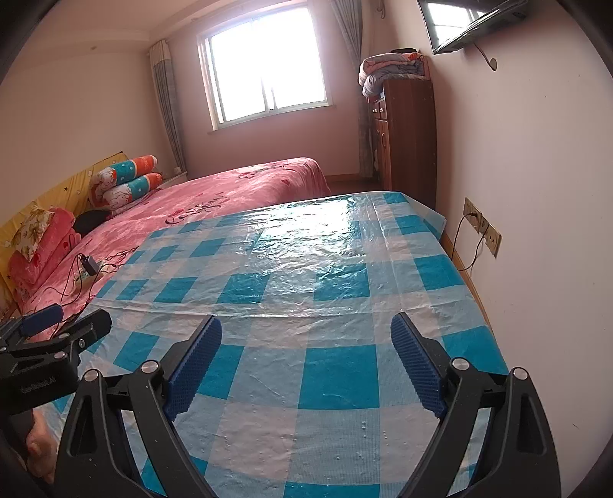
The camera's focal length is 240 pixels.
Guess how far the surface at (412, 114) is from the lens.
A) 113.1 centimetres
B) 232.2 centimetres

A)

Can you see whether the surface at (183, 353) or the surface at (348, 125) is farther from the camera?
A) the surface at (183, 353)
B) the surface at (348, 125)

B)

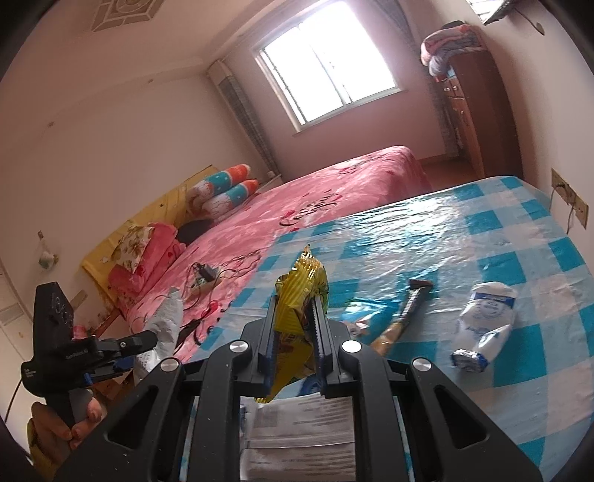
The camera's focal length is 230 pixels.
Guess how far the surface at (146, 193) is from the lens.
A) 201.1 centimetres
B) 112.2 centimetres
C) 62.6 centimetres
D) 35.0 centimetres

A)

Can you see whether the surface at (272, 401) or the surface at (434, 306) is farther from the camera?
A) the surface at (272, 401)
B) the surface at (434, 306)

B)

